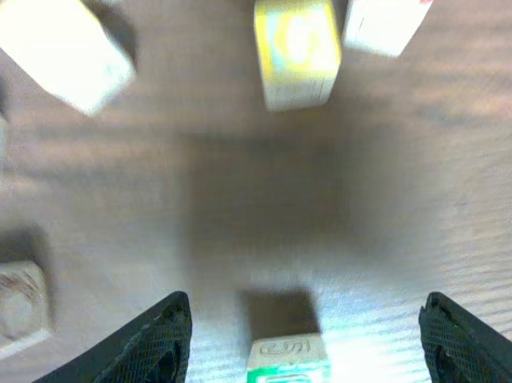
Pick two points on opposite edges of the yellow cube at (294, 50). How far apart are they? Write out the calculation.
Physical size ~ 3.1 cm
Endpoints: (259, 56), (339, 44)
Size in pixels = sqrt((339 - 259)**2 + (56 - 44)**2) = 81 px
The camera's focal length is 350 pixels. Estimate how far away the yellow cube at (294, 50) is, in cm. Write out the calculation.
Depth = focal length * physical size / size in pixels = 350 * 3.1 / 81 = 13.4 cm
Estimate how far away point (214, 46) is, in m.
0.164
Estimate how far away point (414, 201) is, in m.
0.162
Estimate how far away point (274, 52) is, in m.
0.133
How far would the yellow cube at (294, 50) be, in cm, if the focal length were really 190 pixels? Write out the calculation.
Depth = focal length * physical size / size in pixels = 190 * 3.1 / 81 = 7.3 cm
